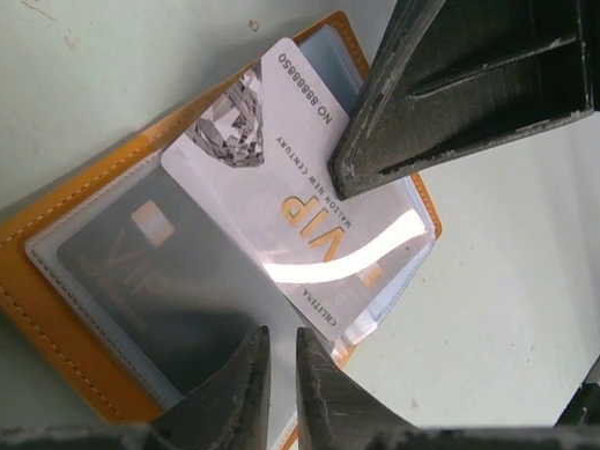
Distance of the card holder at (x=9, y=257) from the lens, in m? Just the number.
0.11
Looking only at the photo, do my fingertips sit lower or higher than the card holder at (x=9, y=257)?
Lower.
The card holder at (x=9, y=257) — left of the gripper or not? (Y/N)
Y.
